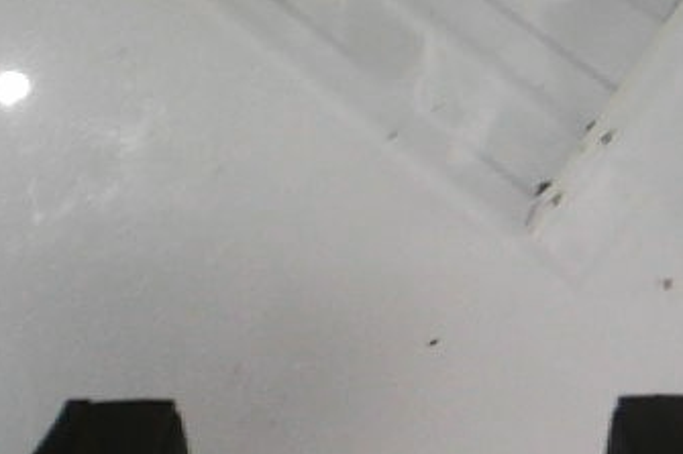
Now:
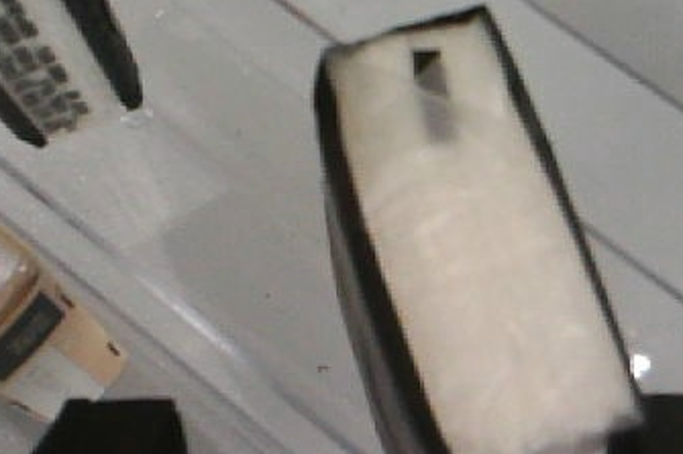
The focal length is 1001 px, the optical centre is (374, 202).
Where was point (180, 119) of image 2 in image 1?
out of view
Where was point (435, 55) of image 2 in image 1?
out of view
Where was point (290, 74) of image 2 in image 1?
out of view
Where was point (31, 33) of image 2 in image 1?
out of view
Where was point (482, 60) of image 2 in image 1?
out of view
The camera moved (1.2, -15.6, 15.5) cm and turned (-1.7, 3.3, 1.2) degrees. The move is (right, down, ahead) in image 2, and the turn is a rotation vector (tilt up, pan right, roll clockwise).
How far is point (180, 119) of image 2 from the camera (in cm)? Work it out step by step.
Same point in image 1: out of view, so can't triangulate
Depth by eye: about 27.7 cm
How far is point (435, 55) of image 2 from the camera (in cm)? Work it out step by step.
Same point in image 1: out of view, so can't triangulate
Depth by eye: about 12.0 cm
